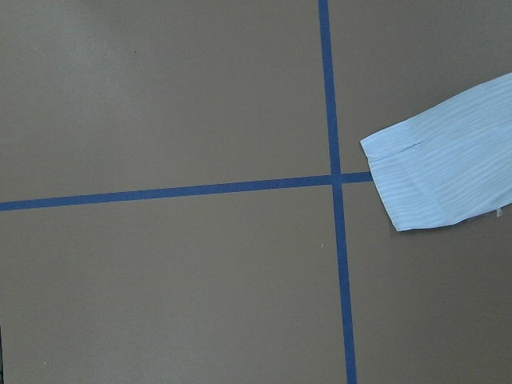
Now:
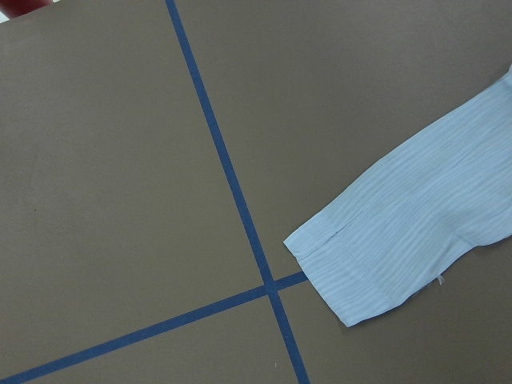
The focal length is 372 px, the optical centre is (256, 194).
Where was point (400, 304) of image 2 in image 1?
[453, 224]
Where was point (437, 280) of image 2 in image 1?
[495, 212]
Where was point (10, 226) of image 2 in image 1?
[110, 63]
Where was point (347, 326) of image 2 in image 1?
[397, 230]
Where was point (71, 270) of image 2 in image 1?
[159, 118]
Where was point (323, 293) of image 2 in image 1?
[384, 196]
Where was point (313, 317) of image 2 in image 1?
[368, 214]
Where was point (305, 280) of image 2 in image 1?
[370, 180]
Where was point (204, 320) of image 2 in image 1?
[268, 191]
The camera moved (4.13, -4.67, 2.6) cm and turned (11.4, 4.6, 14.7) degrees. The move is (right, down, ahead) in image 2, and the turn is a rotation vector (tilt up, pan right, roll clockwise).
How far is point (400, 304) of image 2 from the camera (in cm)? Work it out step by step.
Same point in image 1: (453, 224)
Lens distortion: small
With the camera's turn undone = (453, 224) rotated by (-11.4, -4.6, -14.7) degrees = (431, 250)
Shift in y = 250 − 304 = -54 px
Pixels from centre = 250 − 194 = 56 px
Depth = (focal length × move down − pixels from centre × move ahead) / shift = (372 × (-4.67) − 56 × 2.6) / (-54) = (-1737.24 − 145.6) / (-54) = -1882.84 / (-54) = 34.9 cm
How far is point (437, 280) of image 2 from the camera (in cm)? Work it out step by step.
Same point in image 1: (495, 212)
Lens distortion: small
With the camera's turn undone = (495, 212) rotated by (-11.4, -4.6, -14.7) degrees = (464, 228)
Shift in y = 228 − 280 = -52 px
Pixels from centre = 228 − 194 = 34 px
Depth = (focal length × move down − pixels from centre × move ahead) / shift = (372 × (-4.67) − 34 × 2.6) / (-52) = (-1737.24 − 88.4) / (-52) = -1825.64 / (-52) = 35.1 cm
